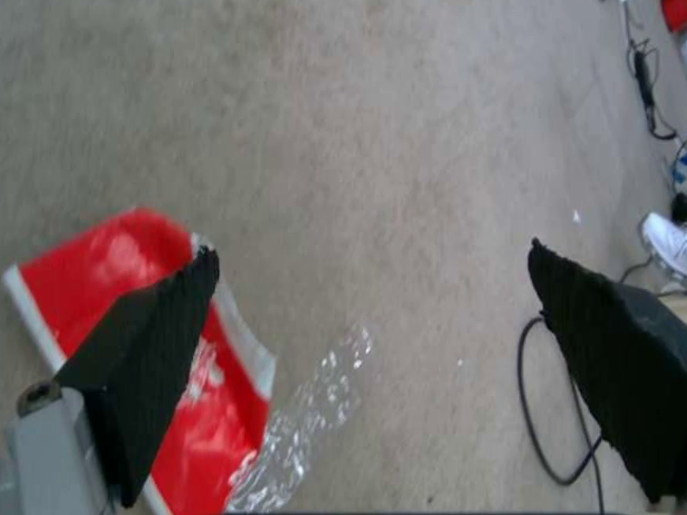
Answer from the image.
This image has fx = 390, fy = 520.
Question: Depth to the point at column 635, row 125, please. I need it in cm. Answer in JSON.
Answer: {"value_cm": 131}

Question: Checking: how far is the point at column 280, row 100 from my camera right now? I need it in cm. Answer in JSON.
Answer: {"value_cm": 37}

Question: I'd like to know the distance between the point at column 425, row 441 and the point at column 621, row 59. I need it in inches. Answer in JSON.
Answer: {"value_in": 58}

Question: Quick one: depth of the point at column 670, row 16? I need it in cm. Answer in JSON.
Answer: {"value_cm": 236}

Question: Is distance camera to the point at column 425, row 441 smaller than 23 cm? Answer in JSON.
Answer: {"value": false}

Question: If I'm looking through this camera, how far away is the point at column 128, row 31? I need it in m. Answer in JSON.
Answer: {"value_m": 0.29}

